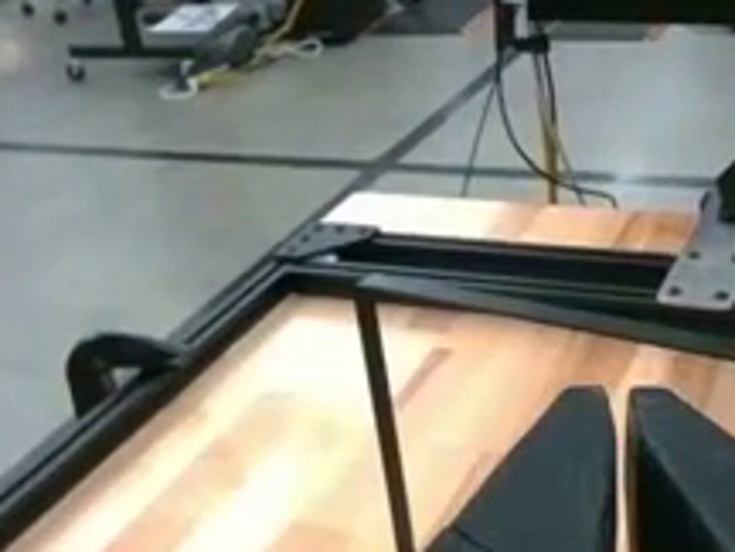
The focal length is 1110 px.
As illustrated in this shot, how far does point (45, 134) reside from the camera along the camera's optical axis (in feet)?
13.76

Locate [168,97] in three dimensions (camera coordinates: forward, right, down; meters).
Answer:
(4.390, -0.751, -0.695)

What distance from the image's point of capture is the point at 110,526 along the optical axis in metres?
0.62

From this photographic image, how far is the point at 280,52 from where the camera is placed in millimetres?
4734

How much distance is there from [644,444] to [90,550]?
55.5 cm

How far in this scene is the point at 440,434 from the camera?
25.43 inches

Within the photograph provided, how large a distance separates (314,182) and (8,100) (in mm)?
1800

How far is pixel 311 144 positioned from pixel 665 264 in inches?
118.06

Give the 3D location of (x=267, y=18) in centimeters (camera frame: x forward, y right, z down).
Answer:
(477.3, -41.1, -109.8)

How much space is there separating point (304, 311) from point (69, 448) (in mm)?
201

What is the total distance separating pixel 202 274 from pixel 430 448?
2.35 meters

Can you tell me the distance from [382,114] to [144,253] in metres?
1.12

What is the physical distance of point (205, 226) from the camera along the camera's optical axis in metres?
3.21

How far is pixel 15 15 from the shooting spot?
18.705ft

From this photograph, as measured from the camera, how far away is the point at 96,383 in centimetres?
74.4

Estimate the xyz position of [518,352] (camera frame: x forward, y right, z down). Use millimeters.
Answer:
(713, 100, 49)

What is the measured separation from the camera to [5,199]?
3633mm

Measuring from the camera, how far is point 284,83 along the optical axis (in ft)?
14.36
